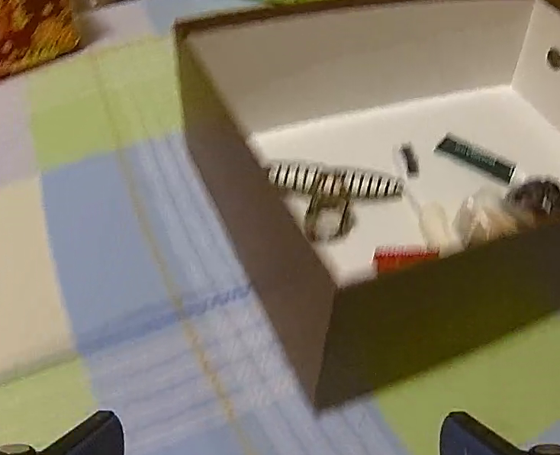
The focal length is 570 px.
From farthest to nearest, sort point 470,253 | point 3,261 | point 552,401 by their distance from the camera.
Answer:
point 3,261
point 552,401
point 470,253

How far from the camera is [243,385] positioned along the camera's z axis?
311 millimetres

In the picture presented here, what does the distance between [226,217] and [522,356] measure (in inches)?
8.25

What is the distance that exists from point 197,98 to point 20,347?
0.189 m

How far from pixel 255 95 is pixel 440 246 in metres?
0.180

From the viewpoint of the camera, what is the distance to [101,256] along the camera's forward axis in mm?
371

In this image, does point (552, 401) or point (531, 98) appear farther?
point (531, 98)

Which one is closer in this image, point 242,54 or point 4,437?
point 4,437

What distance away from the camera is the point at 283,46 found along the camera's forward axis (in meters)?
0.409

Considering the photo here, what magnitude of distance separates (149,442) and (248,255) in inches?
4.89

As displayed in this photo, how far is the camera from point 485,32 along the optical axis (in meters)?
0.472

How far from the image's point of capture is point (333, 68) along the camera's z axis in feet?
1.445

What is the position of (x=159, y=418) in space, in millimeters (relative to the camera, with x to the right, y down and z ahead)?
(-66, 103, 294)

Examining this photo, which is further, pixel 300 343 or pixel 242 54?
pixel 242 54

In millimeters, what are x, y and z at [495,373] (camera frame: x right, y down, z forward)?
(130, 86, 317)

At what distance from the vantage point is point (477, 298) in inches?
10.70

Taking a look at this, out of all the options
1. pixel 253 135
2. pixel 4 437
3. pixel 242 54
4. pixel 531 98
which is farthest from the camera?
pixel 531 98

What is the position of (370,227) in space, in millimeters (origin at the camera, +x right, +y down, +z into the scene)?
(63, -1, 395)

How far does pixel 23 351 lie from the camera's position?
318mm

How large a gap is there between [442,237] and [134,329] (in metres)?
0.210

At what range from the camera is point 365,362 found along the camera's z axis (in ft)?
0.892

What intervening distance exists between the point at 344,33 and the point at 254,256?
0.661 ft

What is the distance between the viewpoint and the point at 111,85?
512 millimetres
